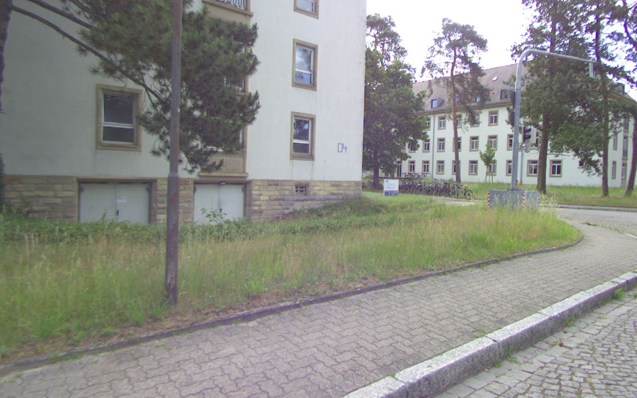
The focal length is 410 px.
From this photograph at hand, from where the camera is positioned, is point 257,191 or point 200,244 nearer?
point 200,244

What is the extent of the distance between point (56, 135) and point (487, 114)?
57.1 m

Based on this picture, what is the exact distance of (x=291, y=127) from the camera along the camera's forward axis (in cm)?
2374

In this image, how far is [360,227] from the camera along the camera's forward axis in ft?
29.7

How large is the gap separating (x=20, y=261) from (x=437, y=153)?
6610 centimetres

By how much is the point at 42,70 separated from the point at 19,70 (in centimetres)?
62

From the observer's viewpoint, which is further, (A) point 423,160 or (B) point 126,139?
(A) point 423,160

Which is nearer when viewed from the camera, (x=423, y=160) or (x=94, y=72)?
(x=94, y=72)

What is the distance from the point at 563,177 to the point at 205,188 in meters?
49.2

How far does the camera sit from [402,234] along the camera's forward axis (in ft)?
26.9

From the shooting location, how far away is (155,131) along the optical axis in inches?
345

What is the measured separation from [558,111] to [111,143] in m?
25.8

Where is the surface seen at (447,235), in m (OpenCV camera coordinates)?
(2.48, 0.67, 7.83)

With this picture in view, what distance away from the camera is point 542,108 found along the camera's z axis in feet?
98.2

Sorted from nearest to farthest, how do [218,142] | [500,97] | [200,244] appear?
[200,244], [218,142], [500,97]

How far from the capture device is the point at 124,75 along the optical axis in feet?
25.2

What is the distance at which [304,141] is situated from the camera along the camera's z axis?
20743mm

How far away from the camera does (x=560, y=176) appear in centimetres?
5163

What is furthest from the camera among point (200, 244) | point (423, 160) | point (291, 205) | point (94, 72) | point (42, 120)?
point (423, 160)

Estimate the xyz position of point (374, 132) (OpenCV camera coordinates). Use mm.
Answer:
(4854, -5491, 35095)

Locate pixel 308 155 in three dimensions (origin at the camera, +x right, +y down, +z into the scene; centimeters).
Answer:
(-47, -212, 2069)

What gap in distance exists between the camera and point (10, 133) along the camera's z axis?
13421 millimetres

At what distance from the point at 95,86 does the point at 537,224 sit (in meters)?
14.7
